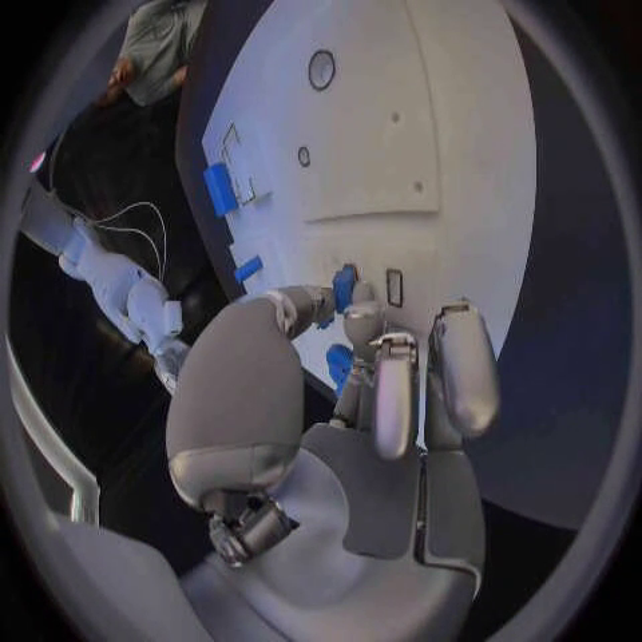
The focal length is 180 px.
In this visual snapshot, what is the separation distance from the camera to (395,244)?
105 mm

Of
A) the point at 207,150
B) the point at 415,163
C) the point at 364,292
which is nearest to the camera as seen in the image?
the point at 415,163

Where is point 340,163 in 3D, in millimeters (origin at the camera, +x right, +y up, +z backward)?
(10, 80, -99)

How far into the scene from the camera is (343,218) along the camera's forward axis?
4.98 inches

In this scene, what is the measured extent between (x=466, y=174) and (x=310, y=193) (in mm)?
105

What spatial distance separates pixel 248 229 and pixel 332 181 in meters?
0.177

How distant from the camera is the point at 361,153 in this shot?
0.285ft

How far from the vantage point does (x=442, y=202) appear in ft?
0.252

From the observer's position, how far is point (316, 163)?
4.33 inches

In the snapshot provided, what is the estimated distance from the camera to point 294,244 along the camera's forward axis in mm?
179

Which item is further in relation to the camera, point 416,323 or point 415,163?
point 416,323

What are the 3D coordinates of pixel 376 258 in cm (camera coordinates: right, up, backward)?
(3.6, 3.4, -11.9)

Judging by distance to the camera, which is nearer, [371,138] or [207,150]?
[371,138]

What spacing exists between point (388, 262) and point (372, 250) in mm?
13

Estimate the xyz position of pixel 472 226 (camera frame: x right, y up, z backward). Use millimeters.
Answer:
(77, 39, -71)

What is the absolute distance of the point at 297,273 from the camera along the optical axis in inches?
7.94

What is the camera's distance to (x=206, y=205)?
329 mm

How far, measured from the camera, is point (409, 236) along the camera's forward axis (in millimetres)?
97

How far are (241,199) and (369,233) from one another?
15.3cm

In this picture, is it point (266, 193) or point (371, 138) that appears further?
point (266, 193)

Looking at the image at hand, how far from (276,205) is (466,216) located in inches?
6.52

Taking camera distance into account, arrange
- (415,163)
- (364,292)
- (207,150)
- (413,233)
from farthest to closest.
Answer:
(207,150) > (364,292) > (413,233) > (415,163)

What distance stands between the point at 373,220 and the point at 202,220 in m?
0.504
